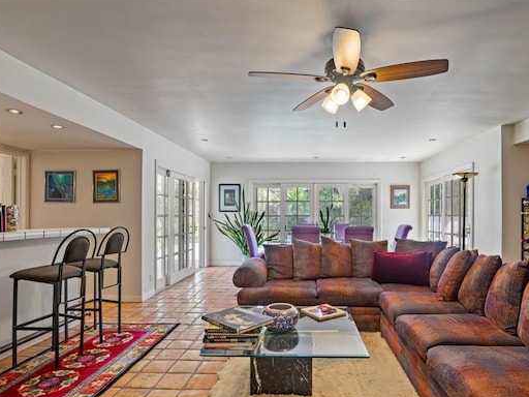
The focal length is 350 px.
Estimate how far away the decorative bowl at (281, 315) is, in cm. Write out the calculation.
Opposite edges: (262, 312), (299, 312)
Actual span: about 24.6 cm
Apparent span = 299 - 262 = 37 px
Depth = focal length * actual span / apparent span = 350 * 24.6 / 37 = 232.7 cm
